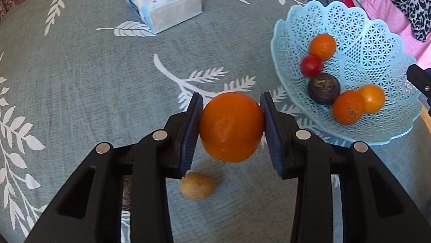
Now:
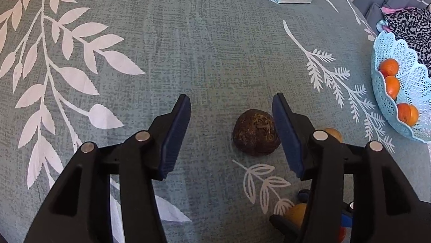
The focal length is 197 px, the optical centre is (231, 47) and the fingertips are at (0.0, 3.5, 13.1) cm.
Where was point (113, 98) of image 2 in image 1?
[32, 168]
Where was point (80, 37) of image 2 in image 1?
[14, 130]
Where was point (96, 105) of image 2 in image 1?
[27, 174]
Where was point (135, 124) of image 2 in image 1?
[44, 183]
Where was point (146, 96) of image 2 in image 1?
[47, 163]
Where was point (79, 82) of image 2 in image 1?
[18, 161]
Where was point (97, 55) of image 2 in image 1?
[23, 140]
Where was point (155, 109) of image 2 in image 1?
[52, 172]
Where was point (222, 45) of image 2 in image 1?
[90, 108]
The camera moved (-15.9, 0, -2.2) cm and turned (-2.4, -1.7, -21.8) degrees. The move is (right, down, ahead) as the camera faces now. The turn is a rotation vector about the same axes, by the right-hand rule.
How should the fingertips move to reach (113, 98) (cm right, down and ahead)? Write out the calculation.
Same point in image 1: (32, 168)
Lens distortion: too large to triangulate
Estimated depth: about 12.7 cm
Right of the camera: about -9.0 cm
Down from the camera: about 3.9 cm
From the fingertips = (right, down, depth) - fingertips = (-9.0, 3.9, 12.7) - (0.0, 3.5, 13.1) = (-9.0, 0.4, -0.4) cm
Is that point where the fingertips would close? no
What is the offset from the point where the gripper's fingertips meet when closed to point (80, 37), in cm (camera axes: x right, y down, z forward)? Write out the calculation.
Same point in image 1: (14, 130)
Lens distortion: too large to triangulate
Estimated depth: about 14.5 cm
Right of the camera: about -14.2 cm
Down from the camera: about -1.0 cm
From the fingertips = (right, down, depth) - fingertips = (-14.2, -1.0, 14.5) - (0.0, 3.5, 13.1) = (-14.2, -4.5, 1.4) cm
Is that point where the fingertips would close? no
